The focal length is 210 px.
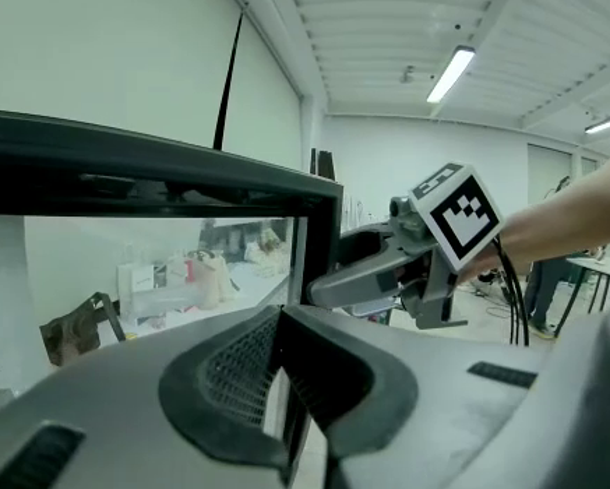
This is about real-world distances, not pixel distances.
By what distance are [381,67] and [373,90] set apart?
1.841ft

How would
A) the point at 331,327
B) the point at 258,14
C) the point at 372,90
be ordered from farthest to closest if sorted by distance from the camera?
the point at 372,90 > the point at 258,14 > the point at 331,327

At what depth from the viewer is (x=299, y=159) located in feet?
9.453

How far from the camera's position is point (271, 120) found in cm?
189.3

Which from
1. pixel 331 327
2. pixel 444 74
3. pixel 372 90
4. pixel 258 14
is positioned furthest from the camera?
pixel 372 90

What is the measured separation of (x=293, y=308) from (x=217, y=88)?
5.022 ft

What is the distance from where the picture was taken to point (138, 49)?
19.70 inches

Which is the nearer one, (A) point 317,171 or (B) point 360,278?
(B) point 360,278

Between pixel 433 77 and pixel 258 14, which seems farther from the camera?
pixel 433 77

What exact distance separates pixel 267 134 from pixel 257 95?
0.402 meters

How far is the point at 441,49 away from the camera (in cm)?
155.6

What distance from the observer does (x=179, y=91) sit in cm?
80.9

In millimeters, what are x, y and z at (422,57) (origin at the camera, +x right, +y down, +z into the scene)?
(1495, -2121, 1776)

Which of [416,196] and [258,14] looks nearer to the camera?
[416,196]

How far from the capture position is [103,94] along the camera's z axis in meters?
0.461

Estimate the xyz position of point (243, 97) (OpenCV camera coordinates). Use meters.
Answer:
(-0.470, -1.153, 1.356)

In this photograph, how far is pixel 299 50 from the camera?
1.693 meters

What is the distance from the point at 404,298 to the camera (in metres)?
0.194

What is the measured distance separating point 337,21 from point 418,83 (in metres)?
1.569

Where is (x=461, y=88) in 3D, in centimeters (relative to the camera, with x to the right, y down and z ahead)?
(227.8, -202.5, 212.5)

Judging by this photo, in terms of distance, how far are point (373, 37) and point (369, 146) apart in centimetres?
179.4

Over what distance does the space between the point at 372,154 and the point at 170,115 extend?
3.165 meters

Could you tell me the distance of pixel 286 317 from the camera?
106mm
